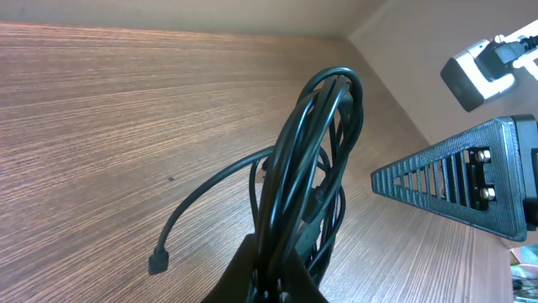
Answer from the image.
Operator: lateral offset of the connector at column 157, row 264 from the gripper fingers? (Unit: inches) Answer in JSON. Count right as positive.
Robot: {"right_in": -3.7}
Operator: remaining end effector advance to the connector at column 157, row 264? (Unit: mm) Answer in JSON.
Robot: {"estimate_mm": 91}
